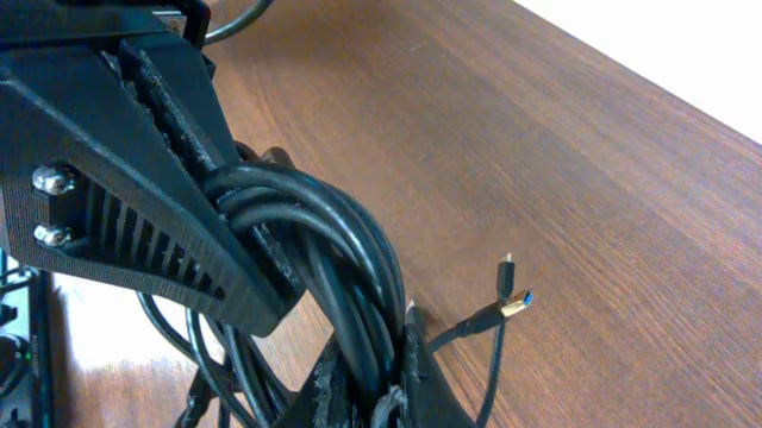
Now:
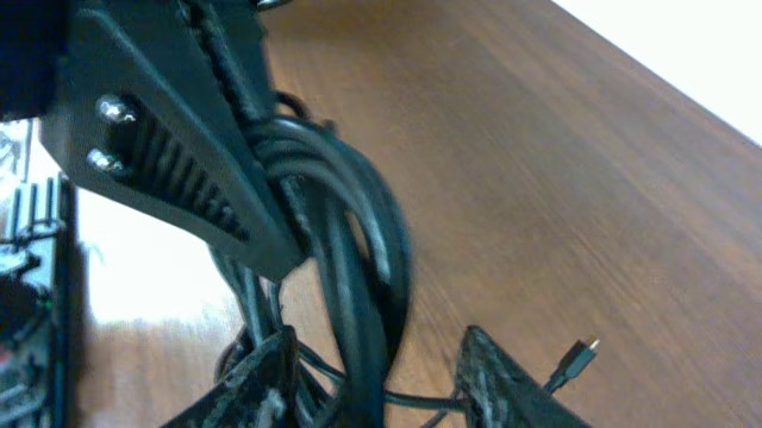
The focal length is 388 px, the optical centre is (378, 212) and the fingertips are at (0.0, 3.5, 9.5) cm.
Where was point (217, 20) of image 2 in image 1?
[153, 68]
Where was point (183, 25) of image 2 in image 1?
[114, 80]
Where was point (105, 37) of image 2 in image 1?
[25, 109]
